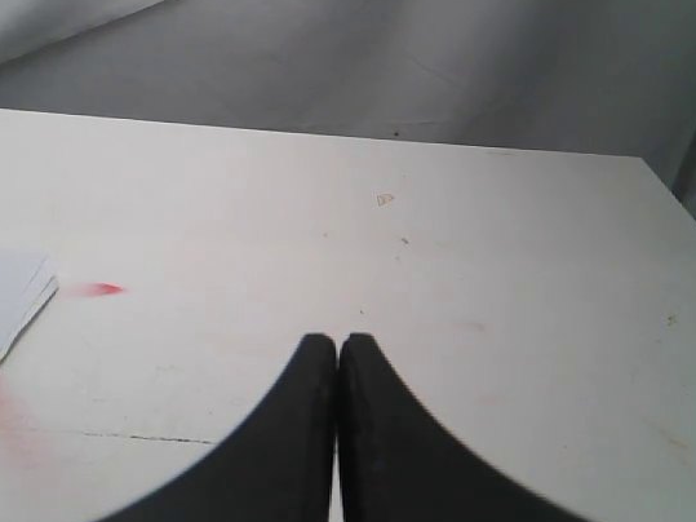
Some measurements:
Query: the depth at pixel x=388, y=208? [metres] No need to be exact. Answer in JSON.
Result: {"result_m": 0.55}
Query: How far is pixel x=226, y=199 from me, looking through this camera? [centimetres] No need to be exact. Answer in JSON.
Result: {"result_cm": 55}
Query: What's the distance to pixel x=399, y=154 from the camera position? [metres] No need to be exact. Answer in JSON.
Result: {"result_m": 0.65}
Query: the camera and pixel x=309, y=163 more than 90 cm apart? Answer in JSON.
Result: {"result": false}
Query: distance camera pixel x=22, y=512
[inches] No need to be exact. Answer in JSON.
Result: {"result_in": 11}
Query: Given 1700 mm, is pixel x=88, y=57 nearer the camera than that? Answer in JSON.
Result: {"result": true}
